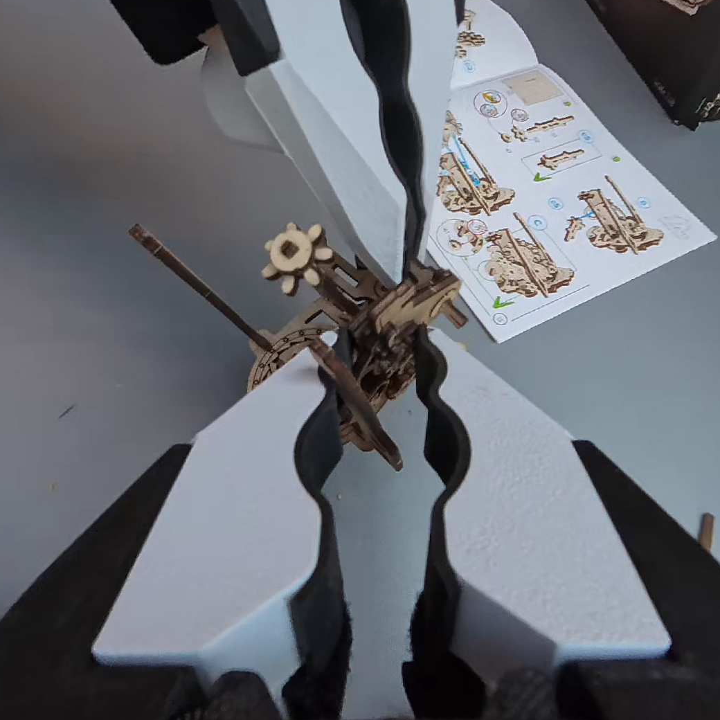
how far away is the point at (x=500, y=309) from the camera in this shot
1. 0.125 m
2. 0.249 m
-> 2.
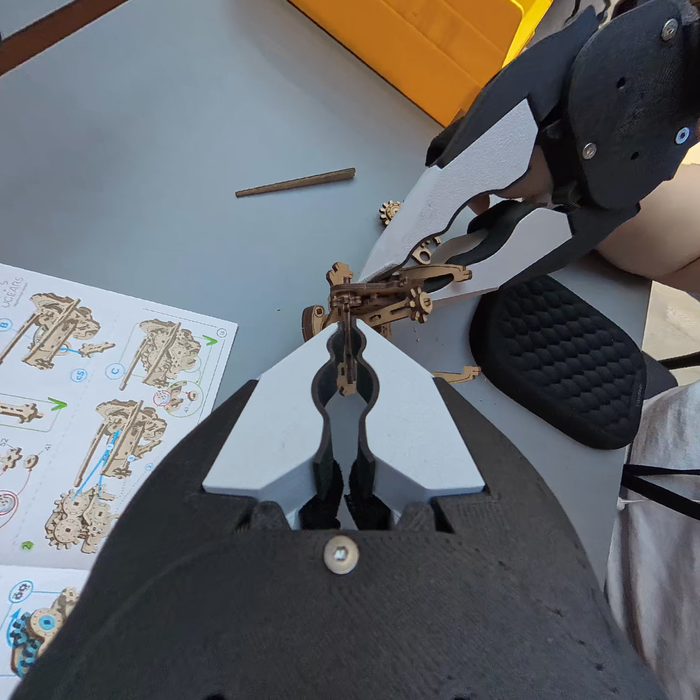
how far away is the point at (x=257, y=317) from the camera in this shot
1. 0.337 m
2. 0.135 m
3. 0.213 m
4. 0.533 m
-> 3.
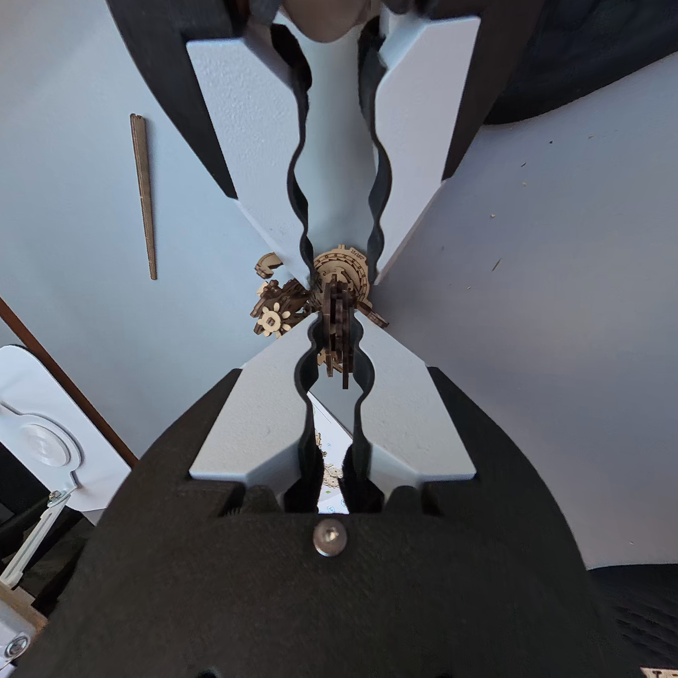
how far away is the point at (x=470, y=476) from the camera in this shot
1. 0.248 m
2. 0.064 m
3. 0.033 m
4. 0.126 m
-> 2.
